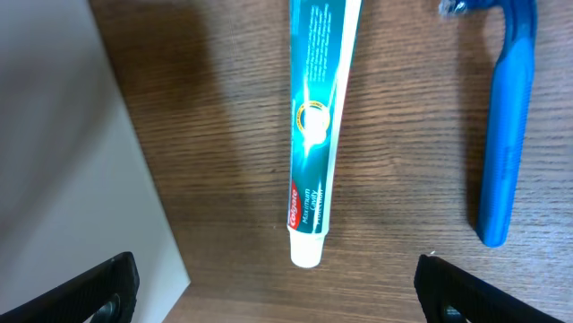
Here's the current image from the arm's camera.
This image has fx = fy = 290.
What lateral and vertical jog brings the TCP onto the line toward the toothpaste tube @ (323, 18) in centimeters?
right by 1.5 centimeters, up by 7.5 centimeters
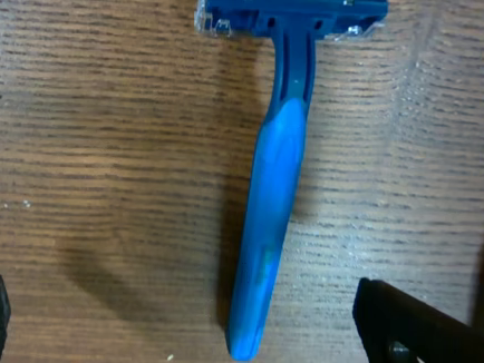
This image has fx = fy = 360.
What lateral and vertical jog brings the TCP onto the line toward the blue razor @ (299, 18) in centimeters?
right by 2.4 centimeters, up by 6.7 centimeters
